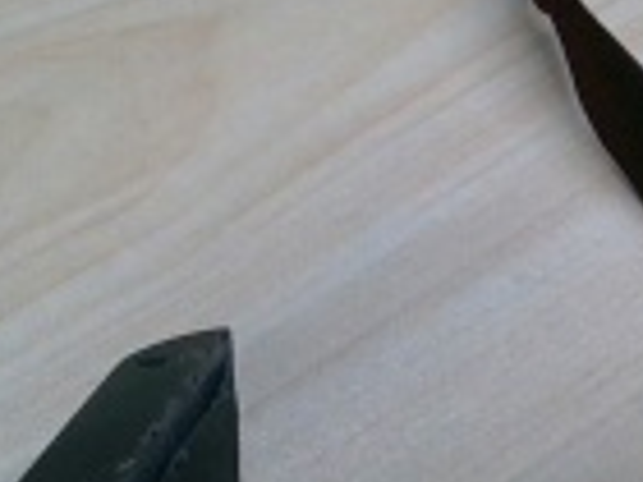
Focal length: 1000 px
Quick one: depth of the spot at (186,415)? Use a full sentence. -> The image puts the spot at (186,415) at a depth of 8.3 cm.
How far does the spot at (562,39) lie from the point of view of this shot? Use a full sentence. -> The range from the camera to the spot at (562,39) is 16.1 cm.
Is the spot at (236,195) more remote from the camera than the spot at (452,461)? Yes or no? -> Yes.
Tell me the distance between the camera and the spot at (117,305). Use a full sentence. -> From the viewpoint of this photo, the spot at (117,305) is 14.2 cm away.
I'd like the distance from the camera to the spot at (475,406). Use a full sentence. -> In this image, the depth of the spot at (475,406) is roughly 13.1 cm.
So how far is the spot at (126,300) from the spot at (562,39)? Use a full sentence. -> Taking depth into account, the spot at (126,300) and the spot at (562,39) are 7.9 cm apart.
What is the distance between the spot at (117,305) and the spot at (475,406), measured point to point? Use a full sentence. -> The distance separating the spot at (117,305) and the spot at (475,406) is roughly 5.1 cm.
